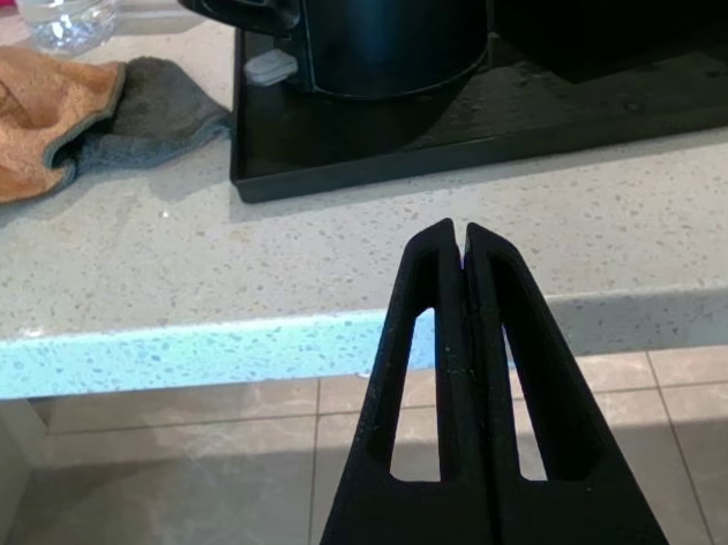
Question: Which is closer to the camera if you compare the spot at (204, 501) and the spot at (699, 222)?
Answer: the spot at (699, 222)

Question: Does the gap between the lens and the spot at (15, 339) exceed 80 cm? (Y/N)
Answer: N

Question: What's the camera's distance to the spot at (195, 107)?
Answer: about 47.8 cm

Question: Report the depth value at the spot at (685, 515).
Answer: about 117.2 cm

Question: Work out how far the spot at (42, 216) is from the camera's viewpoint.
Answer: about 42.2 cm

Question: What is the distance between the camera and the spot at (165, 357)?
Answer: about 35.7 cm

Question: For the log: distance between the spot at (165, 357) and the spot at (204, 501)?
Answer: about 104.9 cm

